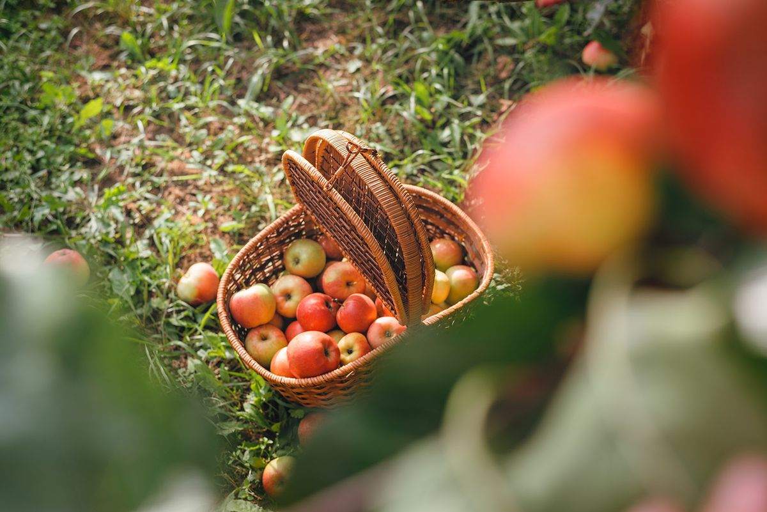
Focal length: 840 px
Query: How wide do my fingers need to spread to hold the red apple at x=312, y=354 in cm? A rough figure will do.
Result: roughly 7 centimetres
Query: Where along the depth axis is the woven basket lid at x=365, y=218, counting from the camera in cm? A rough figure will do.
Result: roughly 118 centimetres
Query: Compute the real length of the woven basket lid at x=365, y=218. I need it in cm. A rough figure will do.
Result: roughly 28 centimetres
